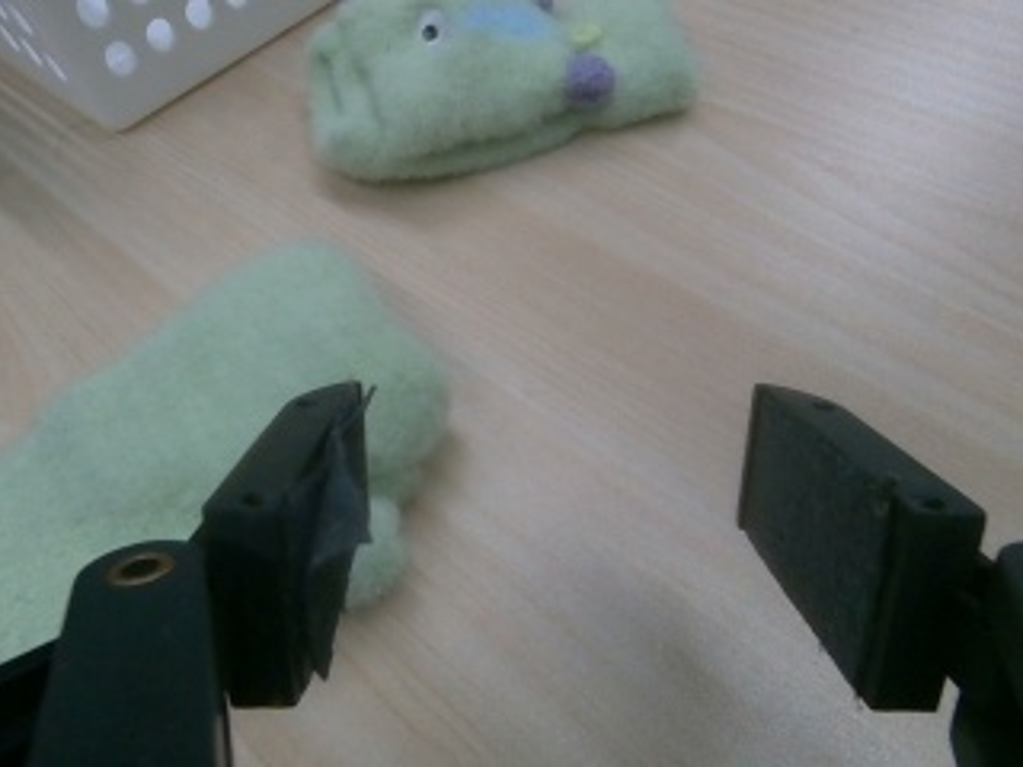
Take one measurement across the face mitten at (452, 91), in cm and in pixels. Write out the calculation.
Real size: about 11.3 cm
Edges: (311, 91), (695, 91)
Size in the image = 695 - 311 = 384 px
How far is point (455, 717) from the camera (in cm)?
12.7
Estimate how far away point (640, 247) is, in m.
0.182
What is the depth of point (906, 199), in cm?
18.4
